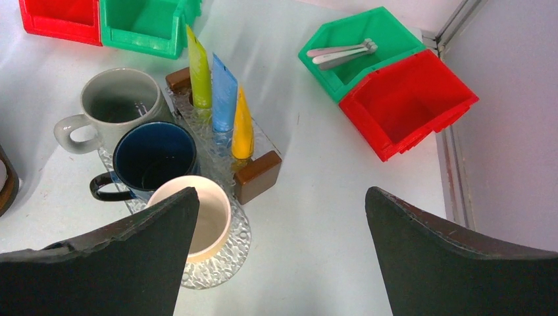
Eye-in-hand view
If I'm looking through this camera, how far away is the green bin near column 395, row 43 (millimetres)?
502 millimetres
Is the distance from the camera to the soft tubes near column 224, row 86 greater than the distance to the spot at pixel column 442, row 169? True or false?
False
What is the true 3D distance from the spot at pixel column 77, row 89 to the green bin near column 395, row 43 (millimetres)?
532 millimetres
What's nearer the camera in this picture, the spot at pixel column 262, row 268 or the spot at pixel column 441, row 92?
The spot at pixel column 262, row 268
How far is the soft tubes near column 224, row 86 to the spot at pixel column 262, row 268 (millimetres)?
224 millimetres
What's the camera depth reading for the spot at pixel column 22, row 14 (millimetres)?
432 millimetres
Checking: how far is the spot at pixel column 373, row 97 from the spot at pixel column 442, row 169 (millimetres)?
170 millimetres
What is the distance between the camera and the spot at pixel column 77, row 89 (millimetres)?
435 millimetres
